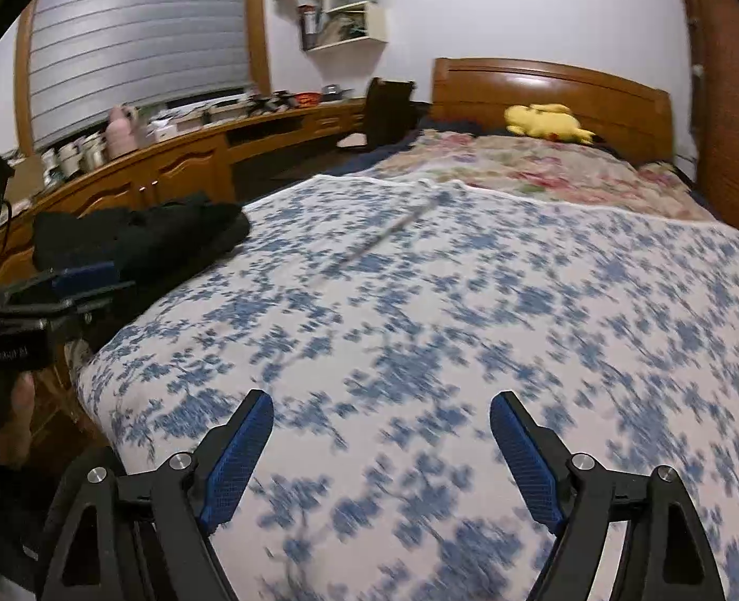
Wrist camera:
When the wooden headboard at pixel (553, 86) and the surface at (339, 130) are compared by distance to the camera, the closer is the wooden headboard at pixel (553, 86).
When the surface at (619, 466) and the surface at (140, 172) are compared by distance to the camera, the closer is the surface at (619, 466).
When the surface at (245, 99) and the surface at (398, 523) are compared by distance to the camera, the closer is the surface at (398, 523).
